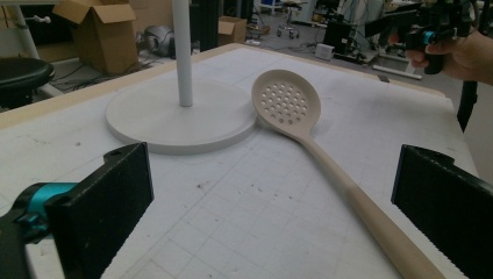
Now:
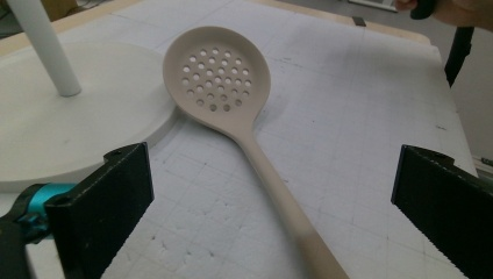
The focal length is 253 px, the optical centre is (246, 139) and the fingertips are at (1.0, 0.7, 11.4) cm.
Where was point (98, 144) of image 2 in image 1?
[205, 135]
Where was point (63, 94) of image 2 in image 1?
[183, 105]
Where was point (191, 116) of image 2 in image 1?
[267, 124]
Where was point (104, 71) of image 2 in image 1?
[204, 94]
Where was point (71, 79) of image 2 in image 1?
[190, 95]
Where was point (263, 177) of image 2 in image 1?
[320, 161]
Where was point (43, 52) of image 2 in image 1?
[182, 76]
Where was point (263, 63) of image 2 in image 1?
[315, 96]
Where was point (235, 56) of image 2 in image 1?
[296, 90]
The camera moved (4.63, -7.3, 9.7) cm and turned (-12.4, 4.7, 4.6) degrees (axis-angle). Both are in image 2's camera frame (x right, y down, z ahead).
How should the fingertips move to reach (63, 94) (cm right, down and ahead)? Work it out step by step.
In image 1: (183, 105)
Lens distortion: small
Without the rotation = (183, 105) rotated by (12.4, -4.7, -4.6) degrees = (151, 52)
Parallax in x = 151 − 63 = 88 px
Pixels from centre = 151 − 246 = -95 px
Depth = (focal length × move right − pixels from centre × move ahead) ÷ parallax = (253 × 4.63 − (-95) × 9.7) ÷ 88 = (1171.39 − (-921.5)) ÷ 88 = 2092.89 ÷ 88 = 23.8 cm
Right of the camera ≈ -17.4 cm
Down from the camera ≈ -4.3 cm
Offset = (right, down, depth) − fingertips = (-17.4, -4.3, 23.8) − (1.0, 0.7, 11.4) = (-18.4, -5.0, 12.4) cm
Is that point where the fingertips would close? no
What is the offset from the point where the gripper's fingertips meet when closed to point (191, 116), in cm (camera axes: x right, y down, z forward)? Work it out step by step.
In image 1: (267, 124)
Lens distortion: small
Without the rotation = (267, 124) rotated by (12.4, -4.7, -4.6) degrees = (243, 67)
Parallax in x = 243 − 191 = 52 px
Pixels from centre = 243 − 246 = -3 px
Depth = (focal length × move right − pixels from centre × move ahead) ÷ parallax = (253 × 4.63 − (-3) × 9.7) ÷ 52 = (1171.39 − (-29.1)) ÷ 52 = 1200.49 ÷ 52 = 23.1 cm
Right of the camera = (x − centre x) × depth ÷ focal length = (191 − 246) × 23.1 ÷ 253 = -5.0 cm
Down from the camera = (y − centre y) × depth ÷ focal length = (116 − 139) × 23.1 ÷ 253 = -2.1 cm
Offset = (right, down, depth) − fingertips = (-5.0, -2.1, 23.1) − (1.0, 0.7, 11.4) = (-6.0, -2.8, 11.7) cm
Is that point where the fingertips would close? no
